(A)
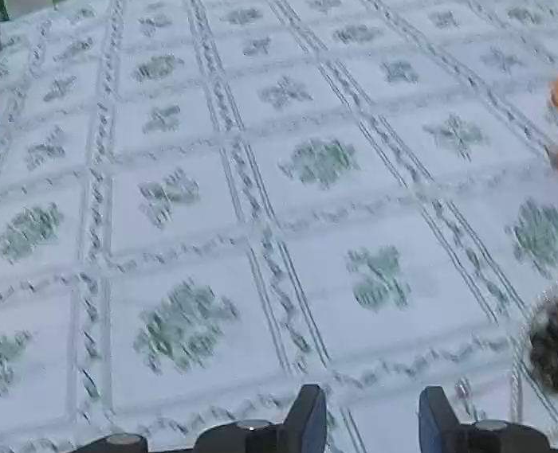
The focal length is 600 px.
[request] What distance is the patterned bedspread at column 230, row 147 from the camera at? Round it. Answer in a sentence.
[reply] The depth of the patterned bedspread at column 230, row 147 is 36 centimeters.
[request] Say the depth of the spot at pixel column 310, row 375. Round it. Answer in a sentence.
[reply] From the look of it, the spot at pixel column 310, row 375 is 22 centimeters from the camera.
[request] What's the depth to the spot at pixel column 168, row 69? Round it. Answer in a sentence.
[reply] The z-distance from the camera to the spot at pixel column 168, row 69 is 48 centimeters.
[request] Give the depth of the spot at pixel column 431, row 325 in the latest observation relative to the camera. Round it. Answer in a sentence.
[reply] The estimated depth of the spot at pixel column 431, row 325 in the latest observation from the camera is 23 centimeters.
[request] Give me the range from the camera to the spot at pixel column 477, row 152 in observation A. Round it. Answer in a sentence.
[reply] From where the picture was taken, the spot at pixel column 477, row 152 in observation A is about 33 centimeters away.
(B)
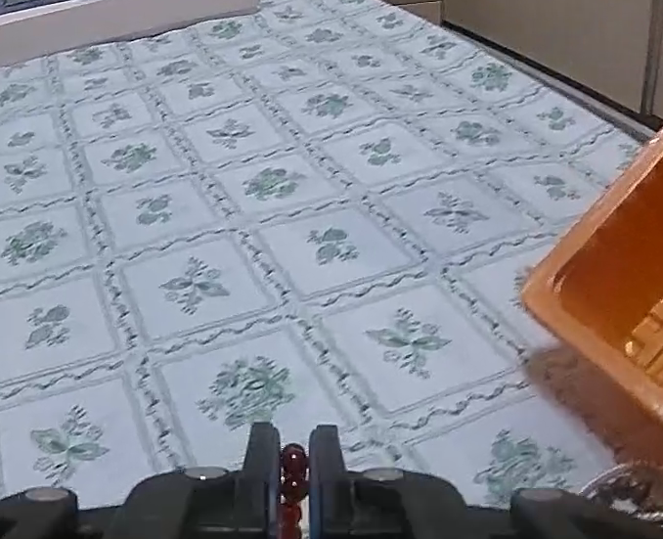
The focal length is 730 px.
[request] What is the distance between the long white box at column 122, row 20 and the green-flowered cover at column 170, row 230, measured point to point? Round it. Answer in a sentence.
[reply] From the long white box at column 122, row 20 to the green-flowered cover at column 170, row 230 it is 49 centimeters.
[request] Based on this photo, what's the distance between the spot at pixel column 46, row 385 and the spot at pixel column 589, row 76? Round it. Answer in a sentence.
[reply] The vector from the spot at pixel column 46, row 385 to the spot at pixel column 589, row 76 has a length of 162 centimeters.
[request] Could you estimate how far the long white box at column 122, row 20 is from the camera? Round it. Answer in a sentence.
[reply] The long white box at column 122, row 20 appears at a camera distance of 83 centimeters.
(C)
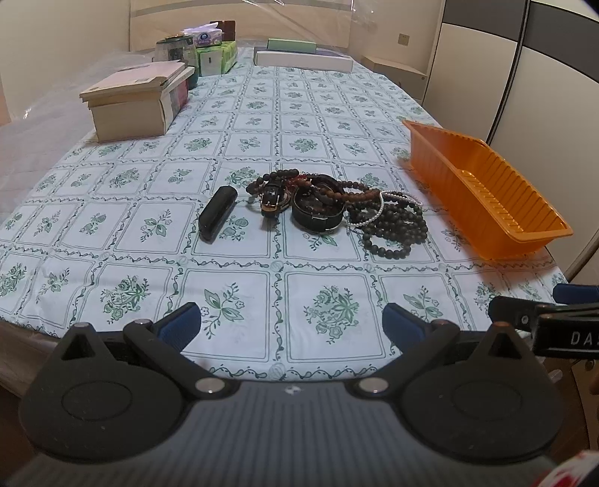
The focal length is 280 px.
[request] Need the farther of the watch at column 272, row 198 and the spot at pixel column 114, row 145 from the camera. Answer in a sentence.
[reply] Between the watch at column 272, row 198 and the spot at pixel column 114, row 145, the one lying at greater depth is the spot at pixel column 114, row 145.
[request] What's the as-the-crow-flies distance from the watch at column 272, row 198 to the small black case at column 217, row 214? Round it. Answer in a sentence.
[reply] Measured point to point, the watch at column 272, row 198 and the small black case at column 217, row 214 are 6 centimeters apart.
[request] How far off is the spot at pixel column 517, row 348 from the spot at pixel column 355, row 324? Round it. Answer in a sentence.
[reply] The vector from the spot at pixel column 355, row 324 to the spot at pixel column 517, row 348 has a length of 16 centimeters.
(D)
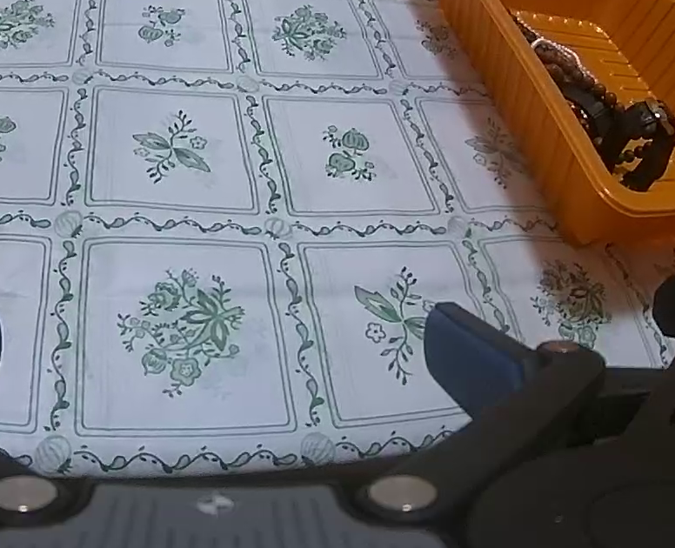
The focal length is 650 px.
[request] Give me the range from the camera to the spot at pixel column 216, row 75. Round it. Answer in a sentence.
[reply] Looking through the camera, the spot at pixel column 216, row 75 is about 33 centimeters away.
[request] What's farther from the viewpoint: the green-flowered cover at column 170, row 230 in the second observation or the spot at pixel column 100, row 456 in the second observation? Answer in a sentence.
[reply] Between the green-flowered cover at column 170, row 230 in the second observation and the spot at pixel column 100, row 456 in the second observation, the one lying at greater depth is the green-flowered cover at column 170, row 230 in the second observation.
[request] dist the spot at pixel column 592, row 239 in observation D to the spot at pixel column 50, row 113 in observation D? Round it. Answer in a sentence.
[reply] The spot at pixel column 592, row 239 in observation D and the spot at pixel column 50, row 113 in observation D sit about 27 centimeters from each other.
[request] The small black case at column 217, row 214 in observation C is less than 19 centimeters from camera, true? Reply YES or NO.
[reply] NO
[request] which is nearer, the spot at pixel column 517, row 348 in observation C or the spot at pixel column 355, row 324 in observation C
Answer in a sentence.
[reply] Of the two, the spot at pixel column 517, row 348 in observation C and the spot at pixel column 355, row 324 in observation C, the one nearest the camera is the spot at pixel column 517, row 348 in observation C.
